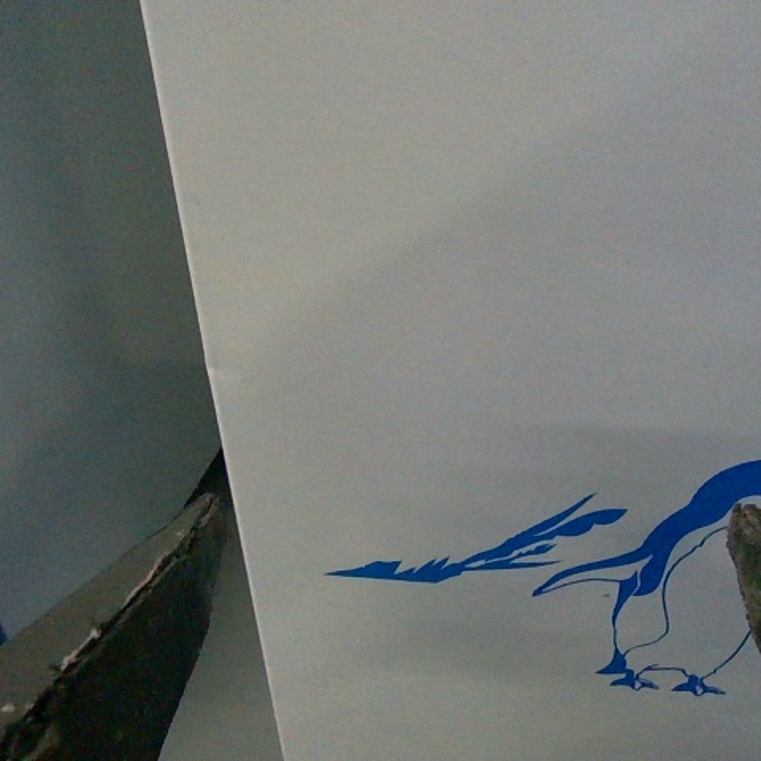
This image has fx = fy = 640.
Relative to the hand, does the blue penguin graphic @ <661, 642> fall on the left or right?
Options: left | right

right

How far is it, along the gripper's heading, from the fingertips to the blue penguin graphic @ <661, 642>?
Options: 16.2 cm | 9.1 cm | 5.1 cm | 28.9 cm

9.1 cm

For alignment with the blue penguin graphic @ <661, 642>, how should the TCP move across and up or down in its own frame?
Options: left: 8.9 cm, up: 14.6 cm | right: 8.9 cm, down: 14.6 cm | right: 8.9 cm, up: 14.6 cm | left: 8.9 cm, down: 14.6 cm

right: 8.9 cm, down: 14.6 cm

